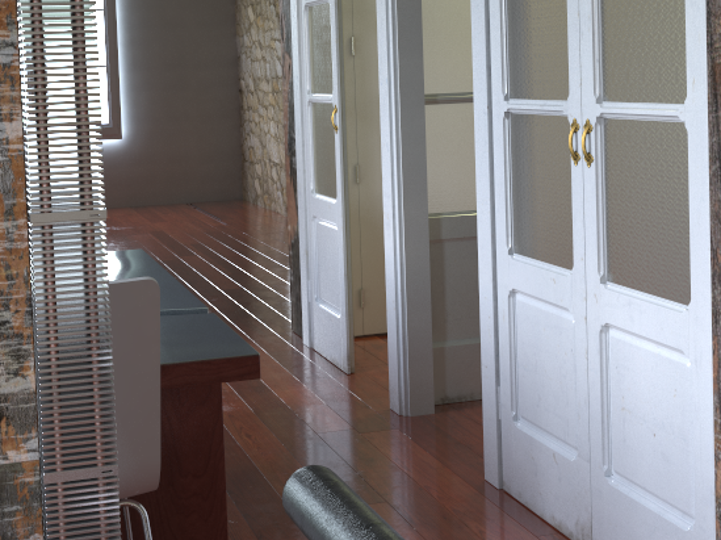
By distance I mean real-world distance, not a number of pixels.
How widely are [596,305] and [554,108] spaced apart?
0.53 m

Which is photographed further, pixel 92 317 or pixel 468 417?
pixel 468 417

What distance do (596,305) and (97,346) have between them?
1.61 metres

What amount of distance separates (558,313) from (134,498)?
1.24 m

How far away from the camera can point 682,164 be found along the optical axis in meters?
2.65

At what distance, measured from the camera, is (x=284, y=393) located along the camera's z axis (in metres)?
4.75

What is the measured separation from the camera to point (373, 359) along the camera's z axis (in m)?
5.26

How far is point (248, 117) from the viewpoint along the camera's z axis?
1133 cm

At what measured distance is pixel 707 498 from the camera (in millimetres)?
2684

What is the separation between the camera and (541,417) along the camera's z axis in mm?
3405

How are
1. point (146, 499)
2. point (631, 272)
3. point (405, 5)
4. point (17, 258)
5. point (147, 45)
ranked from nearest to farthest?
point (17, 258) → point (631, 272) → point (146, 499) → point (405, 5) → point (147, 45)

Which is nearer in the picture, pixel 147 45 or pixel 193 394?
pixel 193 394

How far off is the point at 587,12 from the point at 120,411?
1532 mm

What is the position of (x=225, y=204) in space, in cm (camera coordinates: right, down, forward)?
(-133, -64, 1139)

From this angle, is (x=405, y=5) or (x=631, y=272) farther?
(x=405, y=5)

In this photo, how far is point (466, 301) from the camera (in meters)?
4.55

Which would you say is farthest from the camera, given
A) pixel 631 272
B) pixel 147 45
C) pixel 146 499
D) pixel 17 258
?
pixel 147 45

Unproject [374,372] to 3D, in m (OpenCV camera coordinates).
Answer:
(0.06, 0.43, 5.04)

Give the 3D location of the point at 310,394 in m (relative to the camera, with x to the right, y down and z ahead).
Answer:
(-0.20, 0.49, 4.72)

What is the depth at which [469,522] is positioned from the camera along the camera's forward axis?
3429mm

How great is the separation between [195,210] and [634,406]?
8.33m

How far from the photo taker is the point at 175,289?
3436 mm

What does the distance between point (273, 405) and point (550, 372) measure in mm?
1551
